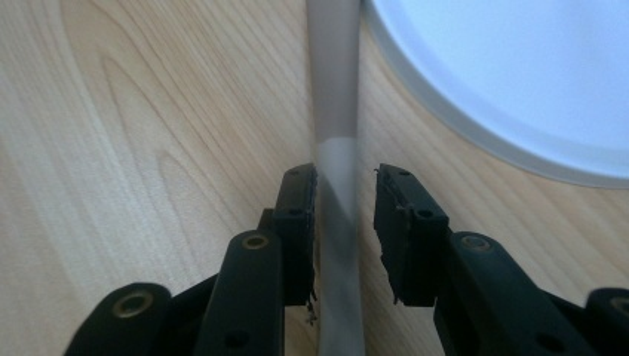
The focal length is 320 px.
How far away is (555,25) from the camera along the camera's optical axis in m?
0.136

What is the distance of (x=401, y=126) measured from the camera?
131mm

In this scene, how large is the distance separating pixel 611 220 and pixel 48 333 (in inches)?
8.22

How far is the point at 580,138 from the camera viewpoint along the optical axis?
0.123 metres

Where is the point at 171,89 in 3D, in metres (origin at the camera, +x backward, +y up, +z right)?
(-0.128, 0.035, -0.057)

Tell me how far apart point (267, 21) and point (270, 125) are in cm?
4.9

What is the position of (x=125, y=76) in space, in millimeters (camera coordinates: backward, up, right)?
(-128, 41, -76)

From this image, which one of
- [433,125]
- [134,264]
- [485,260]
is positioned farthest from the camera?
[433,125]

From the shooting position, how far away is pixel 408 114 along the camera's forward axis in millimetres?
133

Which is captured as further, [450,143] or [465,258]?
[450,143]

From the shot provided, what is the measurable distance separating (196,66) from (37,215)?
79 mm

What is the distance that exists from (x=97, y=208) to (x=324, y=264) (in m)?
0.084

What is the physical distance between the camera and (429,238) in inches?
2.84

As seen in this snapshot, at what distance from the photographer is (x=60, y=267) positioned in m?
0.109

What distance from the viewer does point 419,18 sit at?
0.132 metres

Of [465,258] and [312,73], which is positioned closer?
[465,258]

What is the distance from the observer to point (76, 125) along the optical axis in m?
0.122

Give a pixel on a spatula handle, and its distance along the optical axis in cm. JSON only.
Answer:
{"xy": [334, 149], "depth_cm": 10.1}
